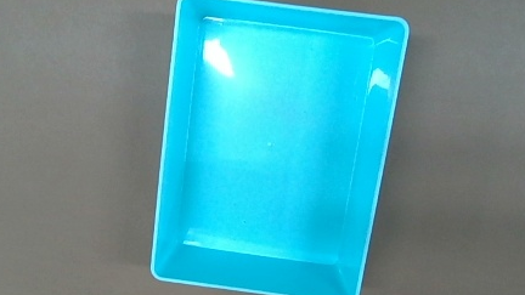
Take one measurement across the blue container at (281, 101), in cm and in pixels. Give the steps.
Actual size ~ 32.3 cm
Opposite edges: (259, 292), (294, 7)
Size in pixels = sqrt((294 - 259)**2 + (292 - 7)**2) = 287 px
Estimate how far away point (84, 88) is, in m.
0.606
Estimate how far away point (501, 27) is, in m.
0.572
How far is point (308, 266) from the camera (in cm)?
62.5
